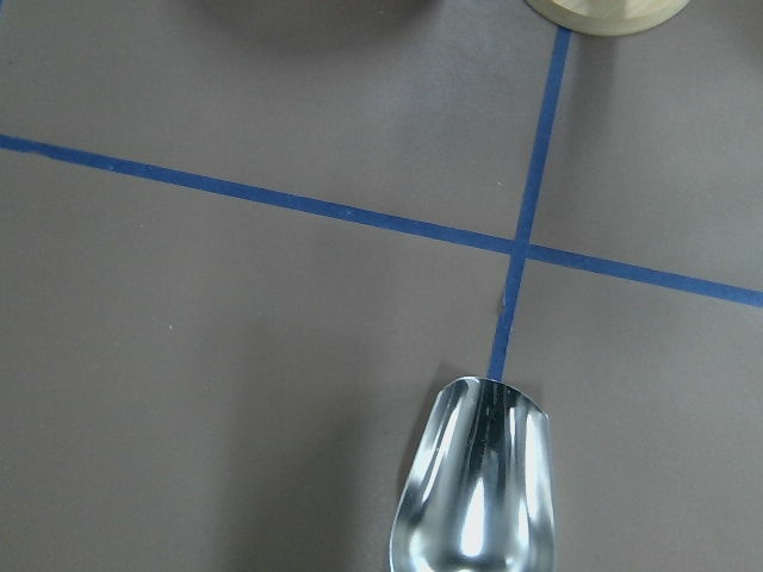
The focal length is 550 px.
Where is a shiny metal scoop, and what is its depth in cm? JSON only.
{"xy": [475, 511], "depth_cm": 33.0}
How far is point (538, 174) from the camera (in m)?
0.373
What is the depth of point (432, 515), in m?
0.331
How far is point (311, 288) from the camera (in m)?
0.372
